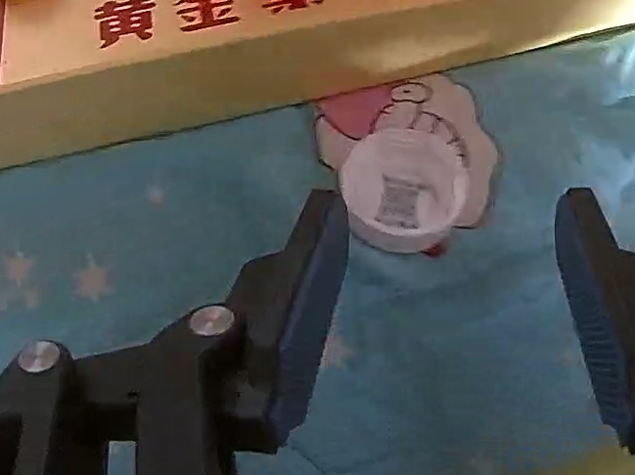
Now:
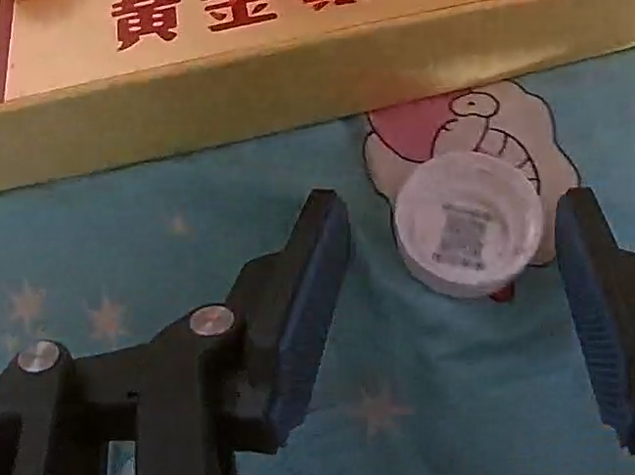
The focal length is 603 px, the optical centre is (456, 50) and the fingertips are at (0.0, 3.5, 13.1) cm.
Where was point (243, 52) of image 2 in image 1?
[210, 49]
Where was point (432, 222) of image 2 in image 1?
[373, 190]
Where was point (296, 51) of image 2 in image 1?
[257, 48]
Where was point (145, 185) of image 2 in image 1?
[126, 162]
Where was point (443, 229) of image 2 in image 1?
[382, 196]
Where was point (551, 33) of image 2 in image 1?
[476, 32]
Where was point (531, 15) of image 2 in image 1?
[459, 17]
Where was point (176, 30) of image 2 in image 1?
[152, 31]
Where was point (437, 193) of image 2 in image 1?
[376, 165]
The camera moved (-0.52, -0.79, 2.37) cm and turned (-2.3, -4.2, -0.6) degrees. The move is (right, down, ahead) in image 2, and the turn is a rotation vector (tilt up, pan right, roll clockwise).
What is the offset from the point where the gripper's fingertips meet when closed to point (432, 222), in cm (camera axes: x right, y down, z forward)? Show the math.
Match in image 1: (373, 190)
Lens distortion: small
Corrected for the turn = (373, 190) rotated by (2.3, 4.2, 0.6) degrees = (417, 163)
Parallax in y = 163 - 222 = -59 px
Pixels from centre = 163 - 50 = 113 px
Depth = (focal length × move down - pixels from centre × move ahead) / parallax = (603 × (-0.79) - 113 × 2.37) / (-59) = (-476.37 - 267.81) / (-59) = -744.18 / (-59) = 12.6 cm
Right of the camera = (x - centre x) × depth / focal length = (432 - 456) × 12.6 / 603 = -0.5 cm
Down from the camera = (y - centre y) × depth / focal length = (222 - 50) × 12.6 / 603 = 3.6 cm
Offset = (right, down, depth) - fingertips = (-0.5, 3.6, 12.6) - (0.0, 3.5, 13.1) = (-0.5, 0.1, -0.5) cm
Between the fingers? yes
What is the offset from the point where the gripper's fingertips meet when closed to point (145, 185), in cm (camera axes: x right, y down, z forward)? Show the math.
Match in image 1: (126, 162)
Lens distortion: significant, but it mostly cancels in the depth
Corrected for the turn = (126, 162) rotated by (2.3, 4.2, 0.6) degrees = (182, 130)
Parallax in y = 130 - 185 = -55 px
Pixels from centre = 130 - 50 = 80 px
Depth = (focal length × move down - pixels from centre × move ahead) / parallax = (603 × (-0.79) - 80 × 2.37) / (-55) = (-476.37 - 189.6) / (-55) = -665.97 / (-55) = 12.1 cm
Right of the camera ≈ -7.1 cm
Down from the camera ≈ 3.1 cm
Offset = (right, down, depth) - fingertips = (-7.1, 3.1, 12.1) - (0.0, 3.5, 13.1) = (-7.1, -0.4, -1.0) cm
Between the fingers? no
